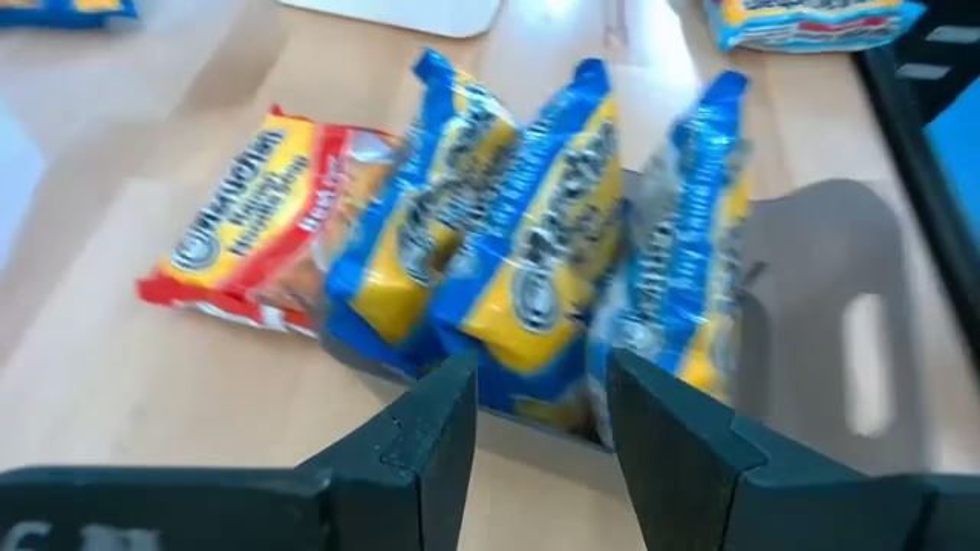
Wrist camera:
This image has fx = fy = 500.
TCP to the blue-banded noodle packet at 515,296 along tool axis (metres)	0.041
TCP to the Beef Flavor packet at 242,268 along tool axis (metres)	0.123
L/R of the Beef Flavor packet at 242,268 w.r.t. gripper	left
